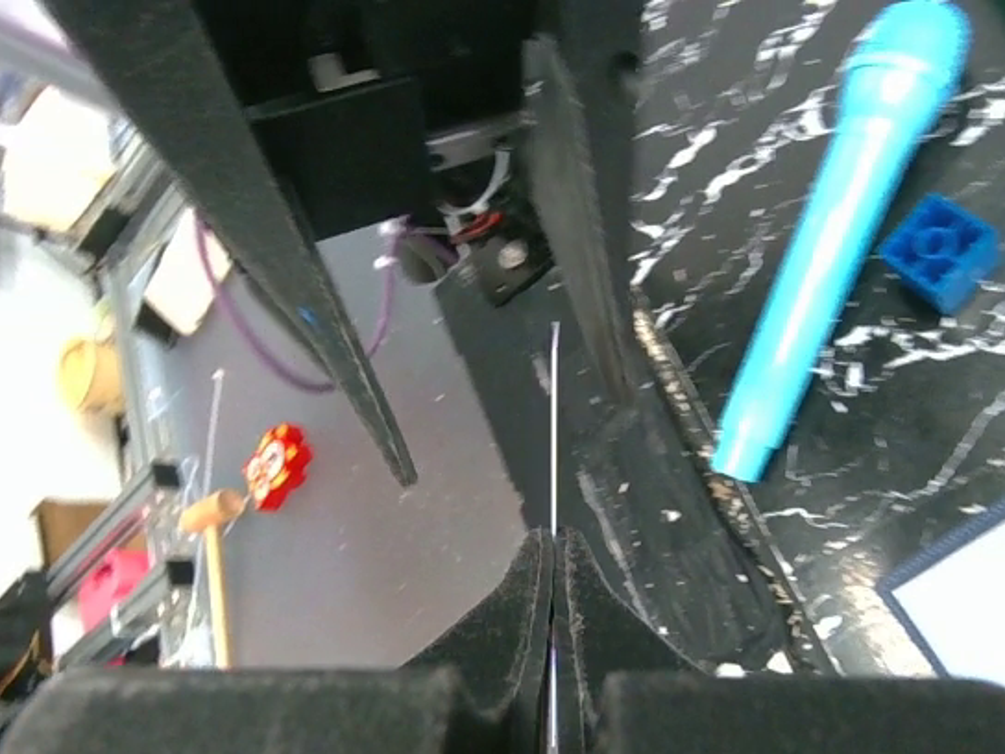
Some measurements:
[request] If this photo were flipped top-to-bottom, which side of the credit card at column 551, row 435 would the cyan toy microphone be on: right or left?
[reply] right
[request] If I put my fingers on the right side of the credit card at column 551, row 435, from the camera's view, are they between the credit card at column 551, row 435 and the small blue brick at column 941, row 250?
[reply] yes
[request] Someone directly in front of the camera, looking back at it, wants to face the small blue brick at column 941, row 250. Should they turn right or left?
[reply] left
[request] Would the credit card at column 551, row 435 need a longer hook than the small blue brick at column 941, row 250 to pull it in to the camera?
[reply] yes
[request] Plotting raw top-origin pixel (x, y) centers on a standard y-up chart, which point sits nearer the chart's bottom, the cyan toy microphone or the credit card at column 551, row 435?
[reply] the cyan toy microphone
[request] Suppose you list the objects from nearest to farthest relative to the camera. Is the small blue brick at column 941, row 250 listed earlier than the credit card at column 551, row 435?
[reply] yes
